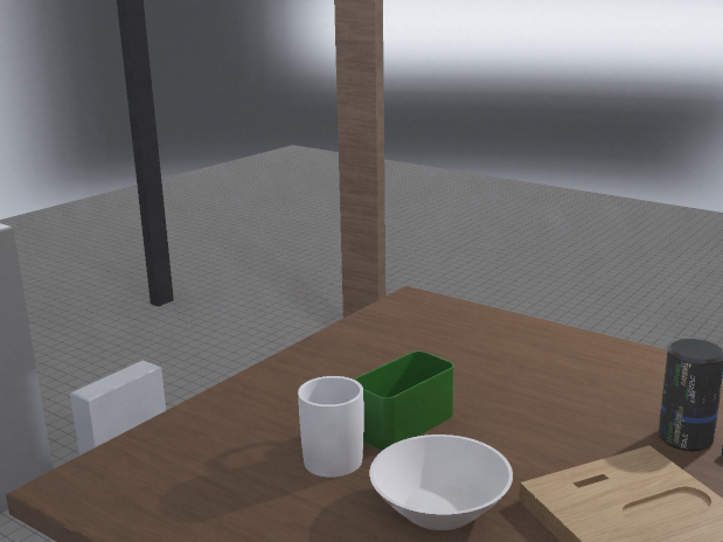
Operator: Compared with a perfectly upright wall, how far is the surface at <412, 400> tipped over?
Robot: Approx. 0 degrees.
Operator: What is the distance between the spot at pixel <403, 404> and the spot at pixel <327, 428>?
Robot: Approx. 0.111 m.
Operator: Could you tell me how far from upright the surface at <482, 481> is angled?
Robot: Approx. 41 degrees.
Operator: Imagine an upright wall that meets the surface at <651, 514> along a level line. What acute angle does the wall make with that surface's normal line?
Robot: Approx. 0 degrees.
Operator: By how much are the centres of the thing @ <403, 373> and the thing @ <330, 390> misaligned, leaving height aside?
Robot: Approx. 0.119 m.
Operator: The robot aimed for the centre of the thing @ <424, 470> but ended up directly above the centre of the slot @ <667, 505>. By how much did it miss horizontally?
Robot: Approx. 0.236 m.
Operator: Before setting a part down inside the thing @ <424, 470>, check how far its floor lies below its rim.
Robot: Approx. 0.043 m.
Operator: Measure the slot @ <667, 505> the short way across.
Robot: Approx. 0.042 m.
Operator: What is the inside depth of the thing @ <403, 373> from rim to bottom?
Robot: Approx. 0.069 m.
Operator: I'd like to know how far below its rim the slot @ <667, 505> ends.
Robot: Approx. 0.005 m.
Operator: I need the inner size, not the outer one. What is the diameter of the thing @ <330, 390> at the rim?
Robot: Approx. 0.066 m.
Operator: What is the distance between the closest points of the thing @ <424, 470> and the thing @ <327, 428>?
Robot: Approx. 0.043 m.
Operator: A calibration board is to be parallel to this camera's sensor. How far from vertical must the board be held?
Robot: Approx. 20 degrees.
